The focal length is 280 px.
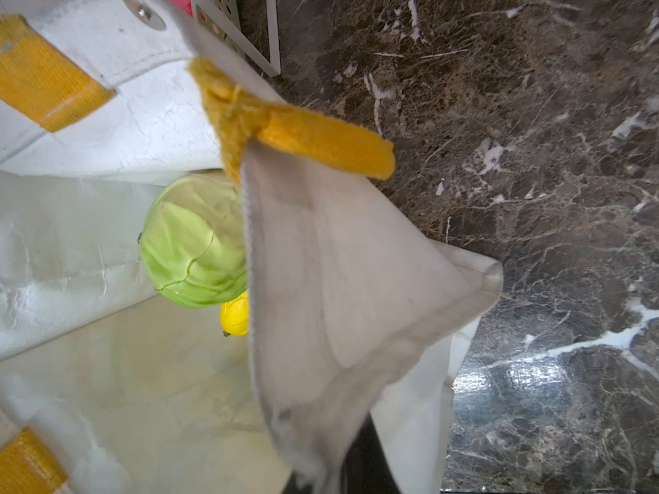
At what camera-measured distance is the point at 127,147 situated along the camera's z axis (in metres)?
0.153

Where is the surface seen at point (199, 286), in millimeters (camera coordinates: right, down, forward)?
(-86, 24, 187)

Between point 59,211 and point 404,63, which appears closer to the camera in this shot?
point 59,211

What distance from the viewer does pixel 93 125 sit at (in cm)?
13.3

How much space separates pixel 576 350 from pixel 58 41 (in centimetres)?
34.4

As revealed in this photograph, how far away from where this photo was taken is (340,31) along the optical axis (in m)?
0.288

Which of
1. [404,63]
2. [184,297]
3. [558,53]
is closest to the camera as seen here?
[184,297]

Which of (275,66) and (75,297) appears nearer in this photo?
(75,297)

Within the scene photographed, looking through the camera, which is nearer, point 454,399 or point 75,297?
point 75,297

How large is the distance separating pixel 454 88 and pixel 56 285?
0.344 m

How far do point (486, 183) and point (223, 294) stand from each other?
0.231 meters

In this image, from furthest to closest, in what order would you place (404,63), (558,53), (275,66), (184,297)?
(275,66)
(404,63)
(558,53)
(184,297)

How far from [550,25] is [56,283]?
41.5 cm

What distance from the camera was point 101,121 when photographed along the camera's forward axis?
13.2 cm

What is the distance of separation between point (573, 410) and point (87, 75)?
14.09 inches

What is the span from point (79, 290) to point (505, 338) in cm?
33.8

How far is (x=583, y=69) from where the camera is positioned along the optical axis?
0.679ft

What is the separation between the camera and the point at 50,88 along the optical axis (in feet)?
0.374

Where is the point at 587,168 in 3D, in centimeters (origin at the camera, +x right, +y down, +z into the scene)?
(20.2, -5.8, 20.7)

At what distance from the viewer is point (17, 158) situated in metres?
0.148

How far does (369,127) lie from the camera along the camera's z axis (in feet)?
0.908

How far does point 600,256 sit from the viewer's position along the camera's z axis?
0.205 metres

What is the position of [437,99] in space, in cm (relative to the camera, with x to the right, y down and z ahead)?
(10.0, -12.7, 25.1)
